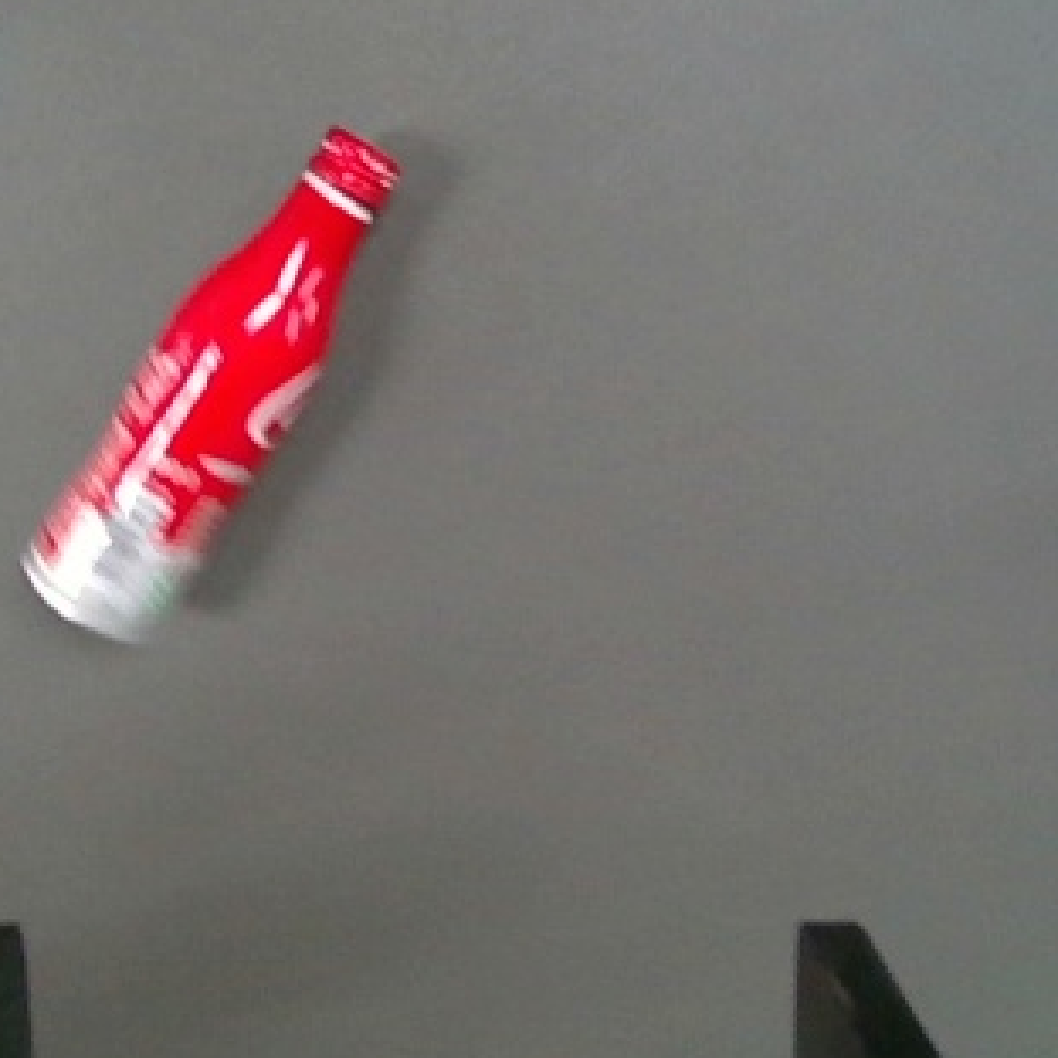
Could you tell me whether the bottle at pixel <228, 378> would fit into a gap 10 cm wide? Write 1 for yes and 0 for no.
1
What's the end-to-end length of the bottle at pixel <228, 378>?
Best guess, 18.8 cm.
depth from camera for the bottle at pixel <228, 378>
Estimated at 41.6 cm.
